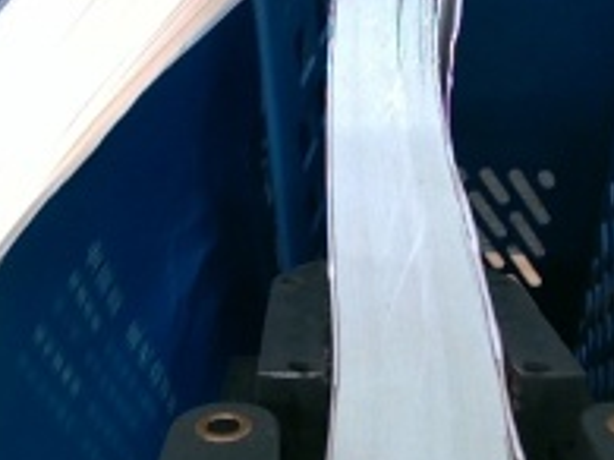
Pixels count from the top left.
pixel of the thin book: (420,338)
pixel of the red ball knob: not in frame
